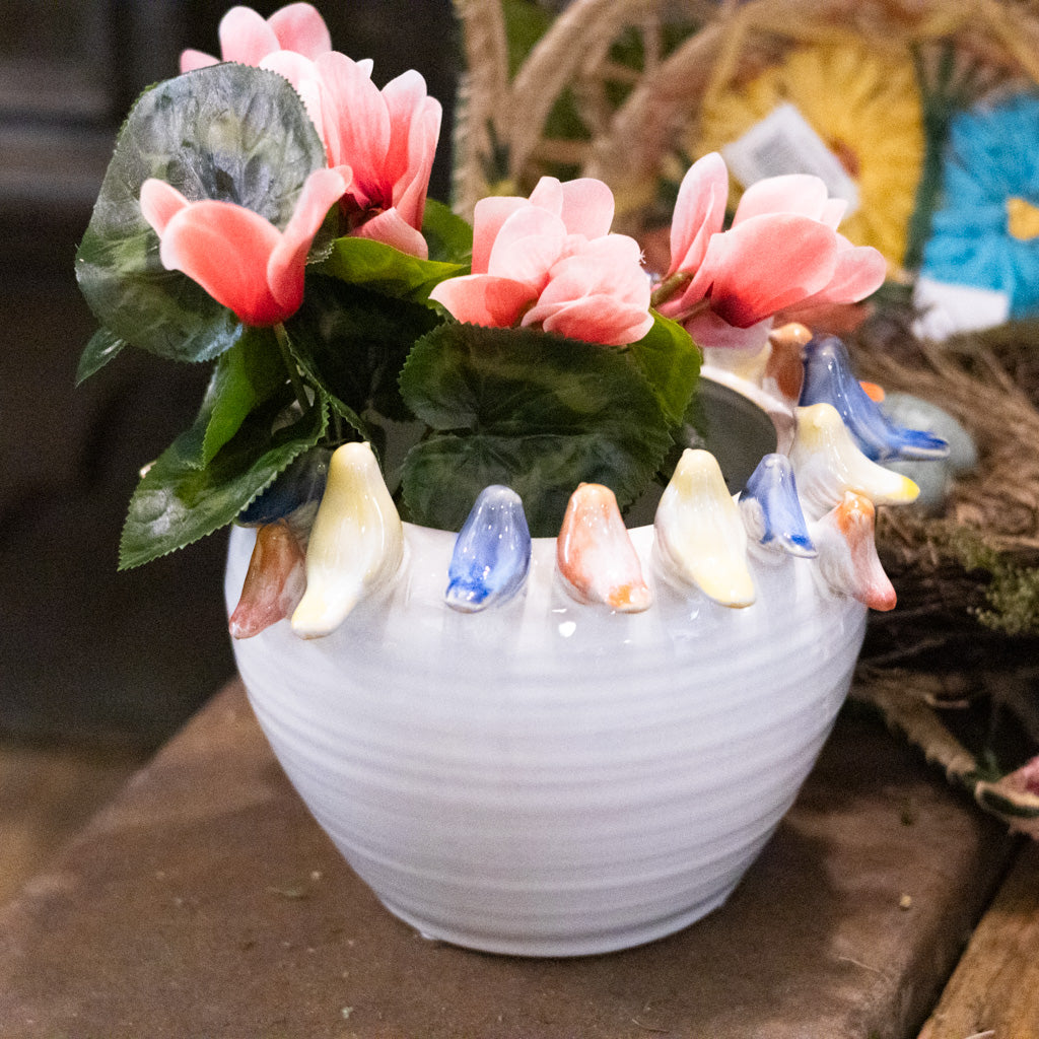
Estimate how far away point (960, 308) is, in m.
1.167
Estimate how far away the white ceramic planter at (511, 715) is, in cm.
76.4
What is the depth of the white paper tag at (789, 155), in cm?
115.7
